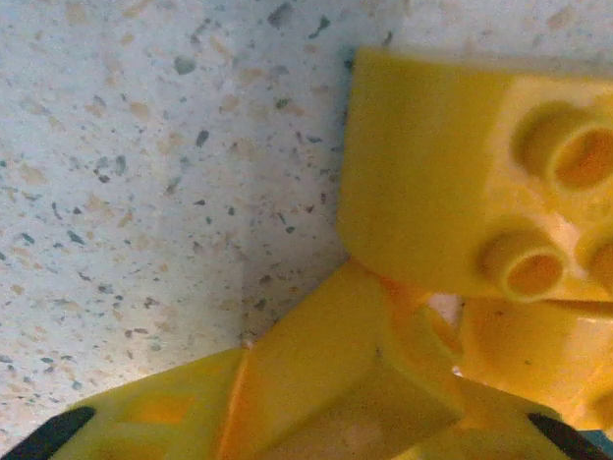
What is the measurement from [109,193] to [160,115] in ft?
0.06

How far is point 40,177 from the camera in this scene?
0.07 metres

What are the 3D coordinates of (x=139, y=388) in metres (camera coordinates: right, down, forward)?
(-0.031, 0.029, 0.070)

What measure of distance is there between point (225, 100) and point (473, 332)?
0.219 ft

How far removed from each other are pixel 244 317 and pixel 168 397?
0.071ft

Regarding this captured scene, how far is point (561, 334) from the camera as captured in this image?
0.212ft

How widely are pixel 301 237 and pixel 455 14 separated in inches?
1.72

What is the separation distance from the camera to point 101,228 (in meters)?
0.07

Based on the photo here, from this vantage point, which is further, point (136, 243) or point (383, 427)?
point (136, 243)

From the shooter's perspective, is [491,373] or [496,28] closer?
[496,28]

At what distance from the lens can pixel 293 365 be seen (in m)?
0.07

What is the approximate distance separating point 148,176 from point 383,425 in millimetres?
55

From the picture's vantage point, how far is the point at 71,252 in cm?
7.5

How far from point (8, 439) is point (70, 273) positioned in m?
0.07

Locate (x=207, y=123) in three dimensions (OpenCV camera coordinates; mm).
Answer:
(-16, -17, 62)

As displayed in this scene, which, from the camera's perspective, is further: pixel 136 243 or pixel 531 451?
pixel 136 243

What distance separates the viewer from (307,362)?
62mm

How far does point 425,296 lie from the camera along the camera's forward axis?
0.06 m

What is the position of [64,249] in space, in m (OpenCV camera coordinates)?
(-0.048, 0.004, 0.074)

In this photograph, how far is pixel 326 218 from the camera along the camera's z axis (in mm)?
71

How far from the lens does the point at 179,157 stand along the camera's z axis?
65 millimetres
